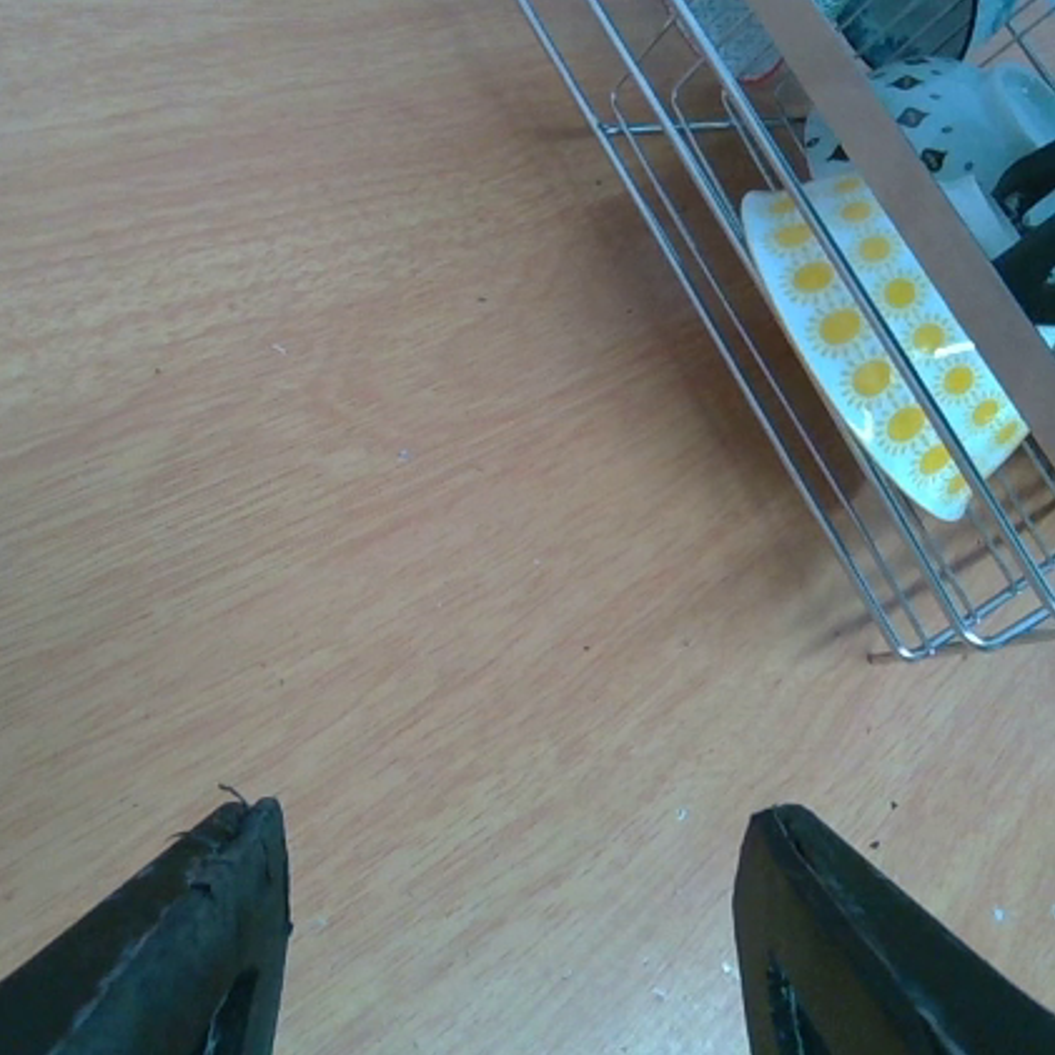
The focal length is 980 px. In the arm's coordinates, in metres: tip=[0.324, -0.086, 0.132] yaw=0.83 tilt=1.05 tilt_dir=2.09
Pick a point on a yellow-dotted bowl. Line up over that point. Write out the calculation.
Yellow-dotted bowl: pixel (828, 329)
Spot straight below the gripper: (221, 961)
Error right in the image ≈ 0.125 m
Error up in the image ≈ 0.157 m
Image right, in the arm's axes = (cos(yaw), sin(yaw)) = (cos(0.83), sin(0.83)) = (0.675, 0.738)
Image up, in the arm's axes = (-sin(yaw), cos(yaw)) = (-0.738, 0.675)
Move = error right * image right + error up * image up = 0.125 * (0.675, 0.738) + 0.157 * (-0.738, 0.675) = (-0.031, 0.198) m
New position = tip + move = (0.324, -0.086) + (-0.031, 0.198) = (0.293, 0.112) m
Distance to move = sqrt((-0.031)^2 + 0.198^2) = 0.200 m
Lined up before the move (within 0.02 m)? 0.200 >= 0.02, so no
